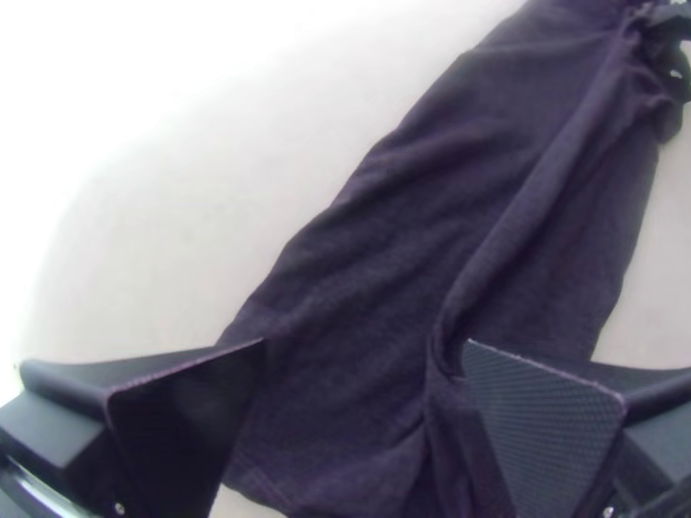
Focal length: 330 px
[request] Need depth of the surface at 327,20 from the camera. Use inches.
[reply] 9.0 inches
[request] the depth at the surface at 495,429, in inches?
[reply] 3.1 inches
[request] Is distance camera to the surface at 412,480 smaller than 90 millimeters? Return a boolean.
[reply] False
